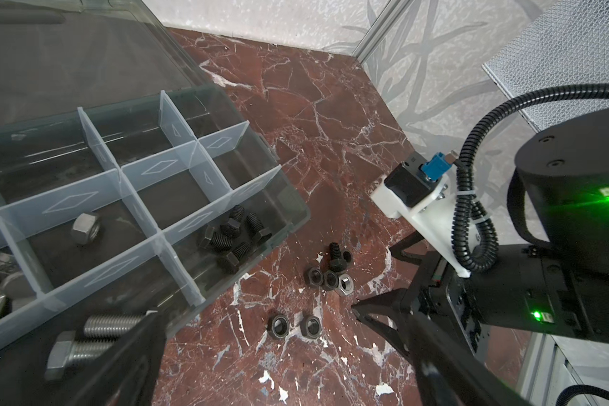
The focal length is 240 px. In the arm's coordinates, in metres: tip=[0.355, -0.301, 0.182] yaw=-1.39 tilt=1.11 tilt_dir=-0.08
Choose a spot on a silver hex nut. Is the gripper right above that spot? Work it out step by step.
Silver hex nut: pixel (85, 228)
Where the gripper would land: (200, 347)
Error right in the picture ≈ -0.111 m
Error up in the picture ≈ 0.075 m
Picture right, in the arm's axes = (cos(yaw), sin(yaw)) = (cos(-1.39), sin(-1.39)) = (0.180, -0.984)
Picture up, in the arm's axes = (-sin(yaw), cos(yaw)) = (0.984, 0.180)
Move = error right * picture right + error up * picture up = -0.111 * (0.180, -0.984) + 0.075 * (0.984, 0.180) = (0.054, 0.123) m
Target = tip + move = (0.355, -0.301) + (0.054, 0.123) = (0.409, -0.178) m
Distance to move = sqrt(0.054^2 + 0.123^2) = 0.134 m
Lined up (within 0.02 m)? 0.134 >= 0.02, so no
